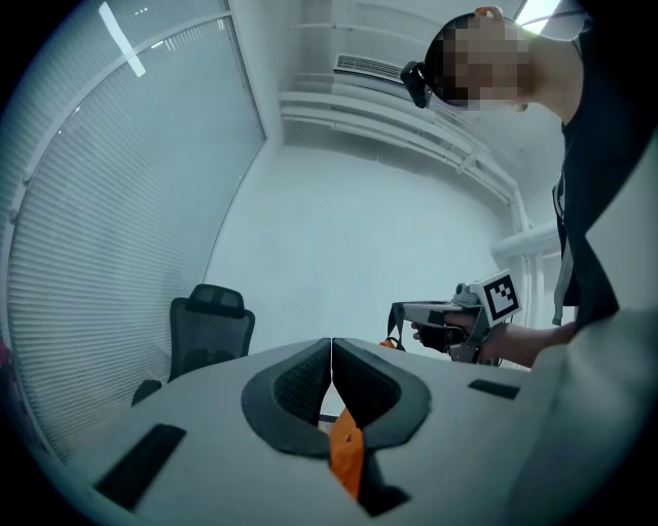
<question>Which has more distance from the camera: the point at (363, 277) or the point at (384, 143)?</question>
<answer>the point at (384, 143)</answer>
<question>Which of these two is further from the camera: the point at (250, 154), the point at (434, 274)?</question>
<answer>the point at (434, 274)</answer>
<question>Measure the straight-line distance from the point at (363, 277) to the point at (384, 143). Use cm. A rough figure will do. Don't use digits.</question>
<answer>one hundred ninety-two centimetres</answer>
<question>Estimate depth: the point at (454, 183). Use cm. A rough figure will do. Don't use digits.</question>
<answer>one hundred seventy-five centimetres</answer>
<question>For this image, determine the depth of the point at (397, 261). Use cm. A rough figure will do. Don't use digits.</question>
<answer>one hundred thirty-seven centimetres</answer>
